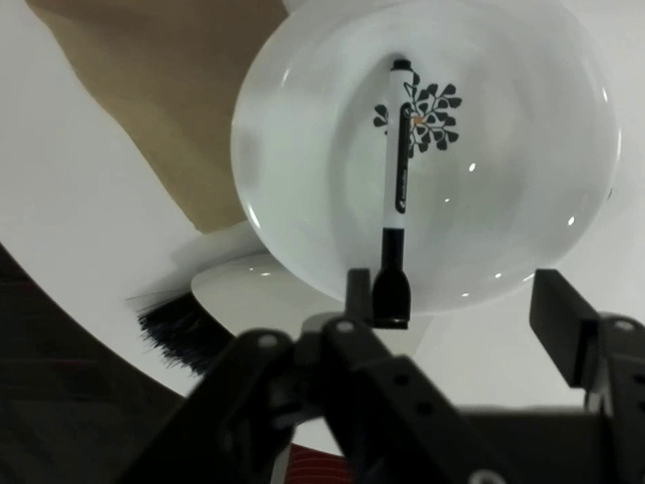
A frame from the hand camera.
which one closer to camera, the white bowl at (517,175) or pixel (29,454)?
the white bowl at (517,175)

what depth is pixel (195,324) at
about 0.324 m

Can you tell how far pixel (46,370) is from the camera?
about 1.621 m

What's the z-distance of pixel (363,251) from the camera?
about 0.232 m

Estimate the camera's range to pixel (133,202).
about 0.285 m

